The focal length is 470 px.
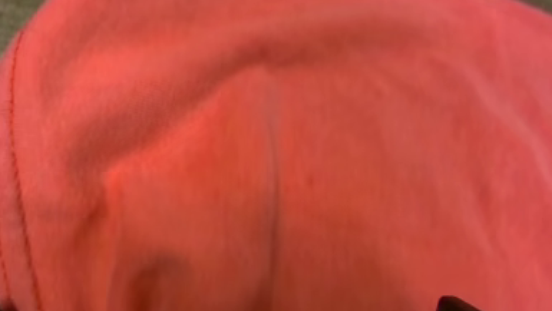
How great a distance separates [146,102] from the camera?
0.125 m

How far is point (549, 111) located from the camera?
188 millimetres

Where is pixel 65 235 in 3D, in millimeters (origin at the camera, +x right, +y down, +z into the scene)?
(-51, 19, 107)

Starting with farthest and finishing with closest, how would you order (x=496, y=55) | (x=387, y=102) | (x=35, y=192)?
(x=496, y=55) > (x=387, y=102) > (x=35, y=192)

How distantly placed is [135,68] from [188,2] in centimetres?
3.1

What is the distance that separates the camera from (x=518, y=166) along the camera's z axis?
16.9 cm

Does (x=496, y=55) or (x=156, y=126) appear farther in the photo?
(x=496, y=55)

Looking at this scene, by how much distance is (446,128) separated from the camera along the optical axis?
0.164m

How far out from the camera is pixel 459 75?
0.571ft

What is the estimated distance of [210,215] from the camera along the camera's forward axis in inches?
4.78

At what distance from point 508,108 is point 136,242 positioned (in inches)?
5.55

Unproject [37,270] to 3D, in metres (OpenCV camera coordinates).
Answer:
(-0.056, 0.027, 0.103)

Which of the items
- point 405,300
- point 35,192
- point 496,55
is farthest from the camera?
point 496,55

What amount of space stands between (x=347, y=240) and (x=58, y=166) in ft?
0.269

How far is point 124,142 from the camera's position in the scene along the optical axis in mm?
120

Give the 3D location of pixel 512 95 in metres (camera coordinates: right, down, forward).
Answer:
(0.087, -0.022, 0.182)

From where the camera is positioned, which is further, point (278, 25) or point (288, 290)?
point (278, 25)

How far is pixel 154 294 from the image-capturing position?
0.362 ft

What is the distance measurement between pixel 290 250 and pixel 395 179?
0.043 metres

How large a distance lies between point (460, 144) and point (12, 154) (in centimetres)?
13.8

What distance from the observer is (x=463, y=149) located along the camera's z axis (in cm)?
16.3

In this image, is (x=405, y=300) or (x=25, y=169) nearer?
(x=25, y=169)

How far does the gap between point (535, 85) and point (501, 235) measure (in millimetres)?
68
